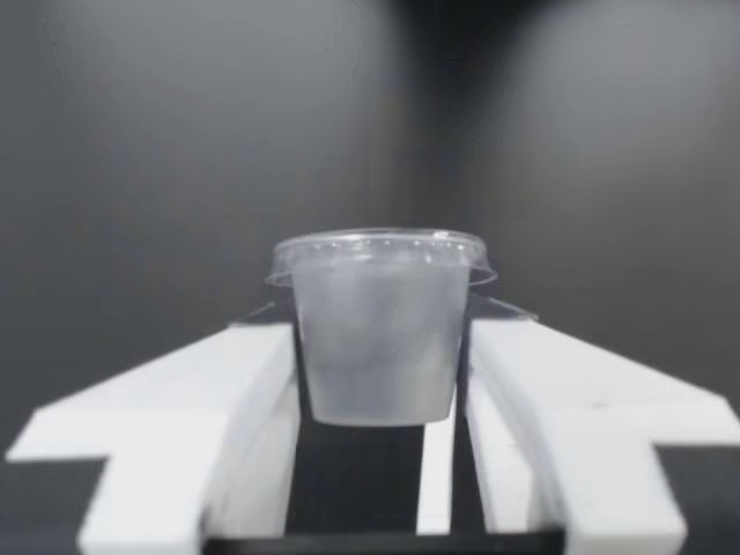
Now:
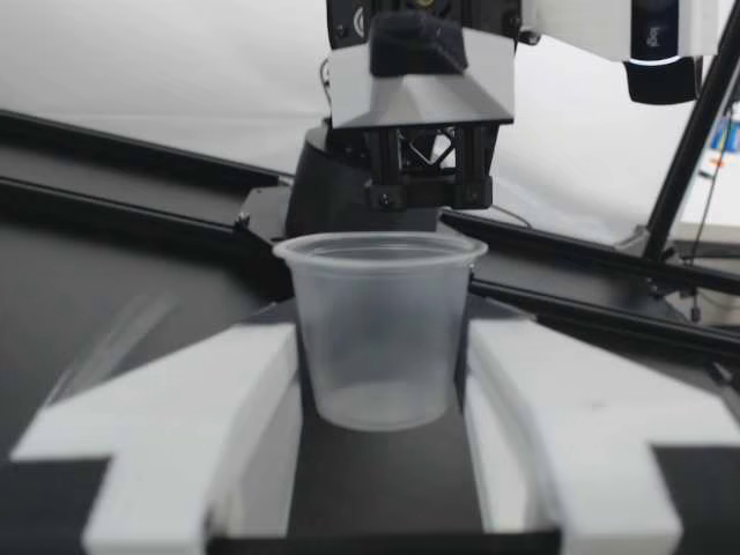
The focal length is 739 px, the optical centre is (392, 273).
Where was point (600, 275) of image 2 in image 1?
out of view
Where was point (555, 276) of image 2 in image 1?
out of view
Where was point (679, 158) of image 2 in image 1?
out of view
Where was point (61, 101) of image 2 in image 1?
out of view
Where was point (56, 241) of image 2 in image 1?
out of view
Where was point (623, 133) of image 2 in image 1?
out of view
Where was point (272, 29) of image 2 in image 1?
out of view
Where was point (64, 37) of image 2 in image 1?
out of view
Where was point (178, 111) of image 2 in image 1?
out of view
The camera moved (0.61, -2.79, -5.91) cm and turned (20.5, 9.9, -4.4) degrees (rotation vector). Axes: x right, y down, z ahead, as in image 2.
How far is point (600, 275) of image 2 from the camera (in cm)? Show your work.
Same point in image 1: out of view, so can't triangulate
Estimated depth ≈ 73.1 cm
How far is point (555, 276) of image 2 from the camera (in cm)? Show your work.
Same point in image 1: out of view, so can't triangulate
Estimated depth ≈ 69.8 cm
